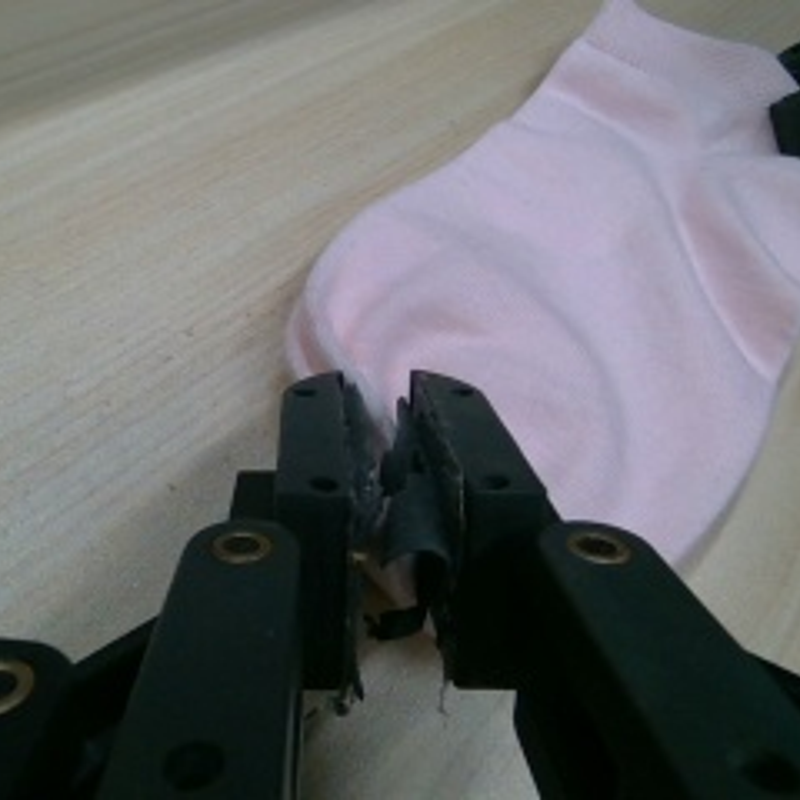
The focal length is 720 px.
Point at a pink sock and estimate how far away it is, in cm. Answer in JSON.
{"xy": [605, 268], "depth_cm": 13.6}
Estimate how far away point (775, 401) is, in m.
0.140
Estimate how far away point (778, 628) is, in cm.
11.3
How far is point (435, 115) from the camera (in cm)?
17.1
